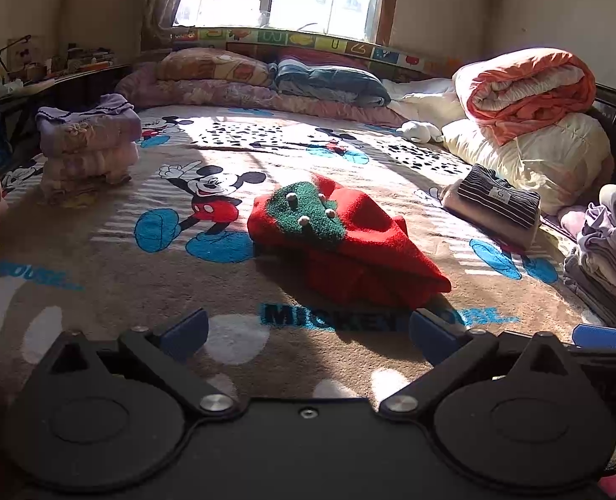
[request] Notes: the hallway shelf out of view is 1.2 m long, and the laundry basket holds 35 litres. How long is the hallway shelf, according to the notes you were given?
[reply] 1.2 m
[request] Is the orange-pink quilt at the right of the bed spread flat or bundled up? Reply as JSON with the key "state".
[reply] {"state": "bundled up"}
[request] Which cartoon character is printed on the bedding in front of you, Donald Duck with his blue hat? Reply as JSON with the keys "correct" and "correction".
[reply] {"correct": false, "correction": "The bedding shows Mickey Mouse, not Donald Duck."}
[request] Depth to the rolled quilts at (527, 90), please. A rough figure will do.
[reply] 79 centimeters
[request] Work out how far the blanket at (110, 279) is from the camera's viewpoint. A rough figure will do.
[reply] 34 centimeters
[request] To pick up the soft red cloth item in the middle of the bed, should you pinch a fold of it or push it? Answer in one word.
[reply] Pinch
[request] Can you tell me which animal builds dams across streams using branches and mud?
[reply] The beaver
